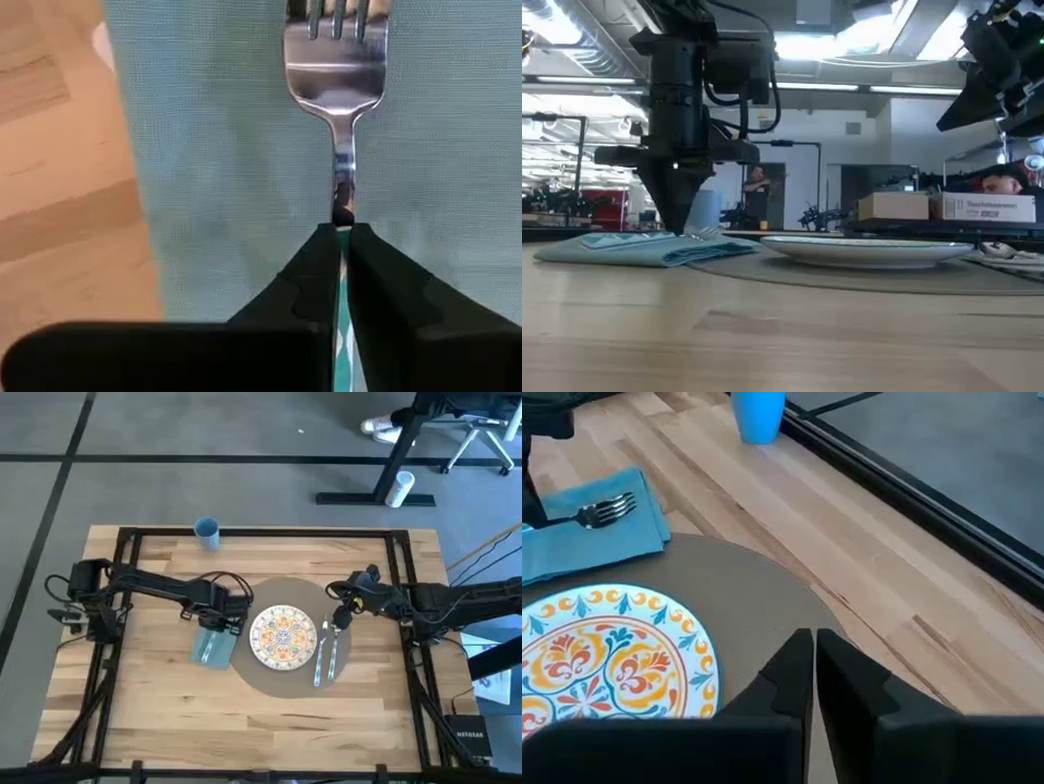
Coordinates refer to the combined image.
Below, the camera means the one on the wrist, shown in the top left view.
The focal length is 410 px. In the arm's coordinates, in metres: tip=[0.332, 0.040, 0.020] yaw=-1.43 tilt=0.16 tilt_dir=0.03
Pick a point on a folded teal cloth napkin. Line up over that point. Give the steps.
Folded teal cloth napkin: pixel (452, 129)
Going straight down, the gripper lands at: (322, 220)
Error right in the image ≈ 0.039 m
Error up in the image ≈ 0.029 m
Image right, in the arm's axes = (cos(yaw), sin(yaw)) = (cos(-1.43), sin(-1.43)) = (0.140, -0.990)
Image up, in the arm's axes = (-sin(yaw), cos(yaw)) = (0.990, 0.140)
Move = error right * image right + error up * image up = 0.039 * (0.140, -0.990) + 0.029 * (0.990, 0.140) = (0.034, -0.035) m
Goal = tip + move = (0.332, 0.040) + (0.034, -0.035) = (0.366, 0.005) m
Distance to move = sqrt(0.034^2 + (-0.035)^2) = 0.049 m
Lined up already (within 0.02 m)? 0.049 >= 0.02, so no
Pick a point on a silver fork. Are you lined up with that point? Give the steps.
Silver fork: pixel (340, 59)
Going straight down, the gripper lands at: (322, 220)
Error right in the image ≈ 0.003 m
Error up in the image ≈ 0.048 m
Image right, in the arm's axes = (cos(yaw), sin(yaw)) = (cos(-1.43), sin(-1.43)) = (0.140, -0.990)
Image up, in the arm's axes = (-sin(yaw), cos(yaw)) = (0.990, 0.140)
Move = error right * image right + error up * image up = 0.003 * (0.140, -0.990) + 0.048 * (0.990, 0.140) = (0.048, 0.004) m
Goal = tip + move = (0.332, 0.040) + (0.048, 0.004) = (0.380, 0.044) m
Distance to move = sqrt(0.048^2 + 0.004^2) = 0.048 m
Lined up (within 0.02 m)? 0.048 >= 0.02, so no
